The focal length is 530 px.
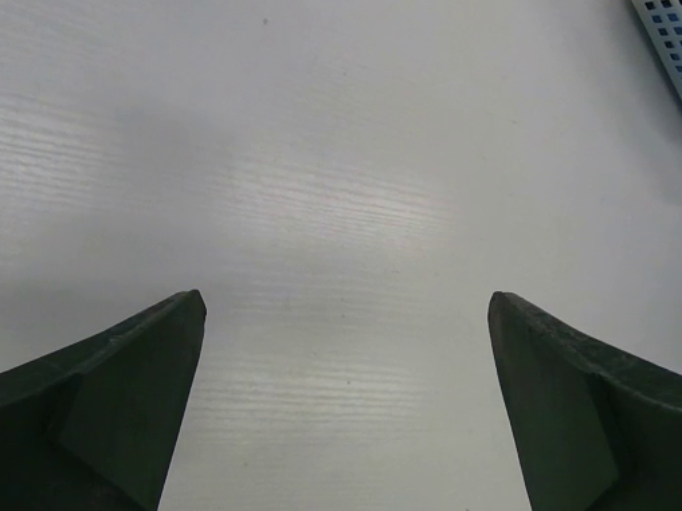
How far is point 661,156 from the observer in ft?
1.225

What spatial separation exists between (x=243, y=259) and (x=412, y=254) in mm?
92

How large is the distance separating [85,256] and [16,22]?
9.0 centimetres

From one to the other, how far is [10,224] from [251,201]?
0.307 ft

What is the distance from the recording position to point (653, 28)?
1.114 feet

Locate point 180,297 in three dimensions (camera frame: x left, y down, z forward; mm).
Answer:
(42, 10, 138)

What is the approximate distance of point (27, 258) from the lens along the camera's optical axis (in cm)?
20.2

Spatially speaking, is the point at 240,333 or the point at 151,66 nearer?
the point at 151,66

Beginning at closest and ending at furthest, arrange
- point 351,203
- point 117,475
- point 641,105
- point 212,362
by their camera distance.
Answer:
1. point 117,475
2. point 212,362
3. point 351,203
4. point 641,105

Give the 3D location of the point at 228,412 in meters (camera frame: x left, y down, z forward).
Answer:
(0.051, 0.071, 0.241)

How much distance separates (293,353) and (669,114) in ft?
1.090

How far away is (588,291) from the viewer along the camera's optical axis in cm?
34.6

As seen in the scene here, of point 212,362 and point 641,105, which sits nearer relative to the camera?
point 212,362

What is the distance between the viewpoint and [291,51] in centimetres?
24.2

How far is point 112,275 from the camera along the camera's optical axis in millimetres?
216

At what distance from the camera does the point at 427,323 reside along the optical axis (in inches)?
11.31

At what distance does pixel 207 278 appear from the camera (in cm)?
23.3

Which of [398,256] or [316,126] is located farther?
[398,256]

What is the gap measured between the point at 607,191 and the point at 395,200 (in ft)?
0.567

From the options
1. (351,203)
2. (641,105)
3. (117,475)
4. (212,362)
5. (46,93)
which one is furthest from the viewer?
(641,105)

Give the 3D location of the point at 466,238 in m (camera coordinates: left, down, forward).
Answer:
(-0.071, -0.011, 0.296)

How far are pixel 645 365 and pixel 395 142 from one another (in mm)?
200

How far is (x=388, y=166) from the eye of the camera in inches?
10.62
